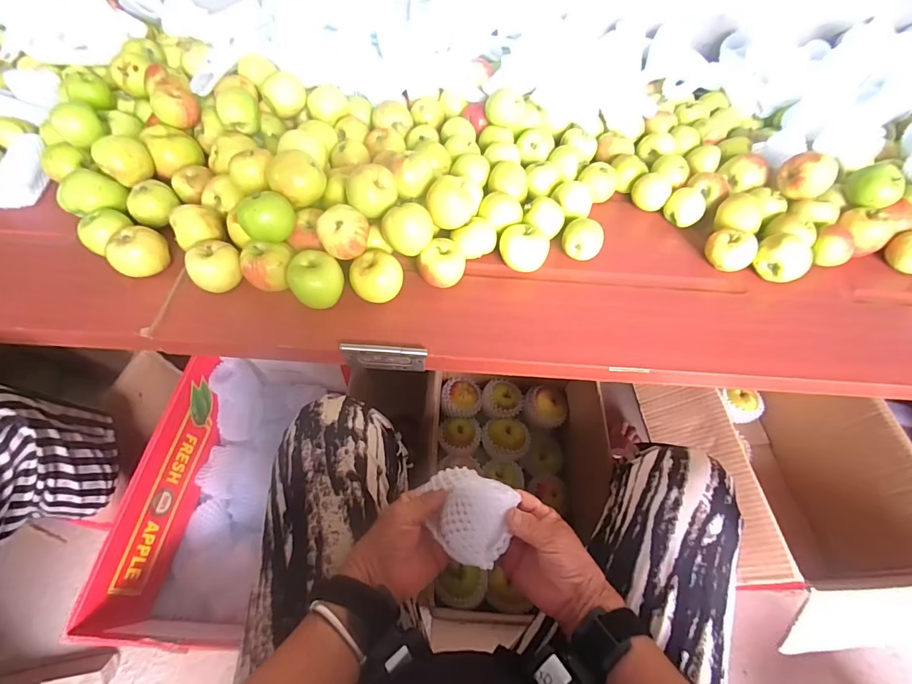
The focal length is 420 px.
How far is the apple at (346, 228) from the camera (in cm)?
51.1
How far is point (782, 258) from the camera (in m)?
0.555
